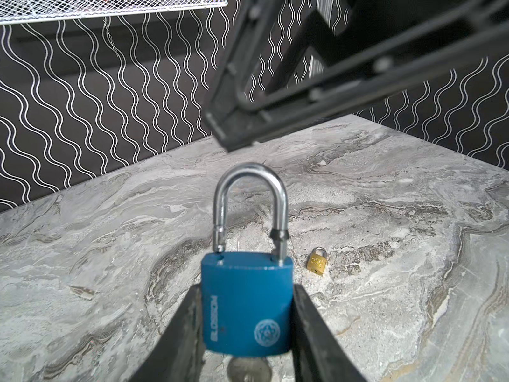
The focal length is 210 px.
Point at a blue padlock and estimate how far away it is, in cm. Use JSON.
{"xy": [247, 280], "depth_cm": 8.1}
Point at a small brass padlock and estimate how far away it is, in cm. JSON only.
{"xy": [317, 261], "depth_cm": 32.5}
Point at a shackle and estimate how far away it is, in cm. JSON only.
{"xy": [232, 175], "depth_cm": 8.9}
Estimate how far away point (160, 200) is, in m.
0.462
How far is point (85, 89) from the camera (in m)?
0.484
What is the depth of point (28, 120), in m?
0.451
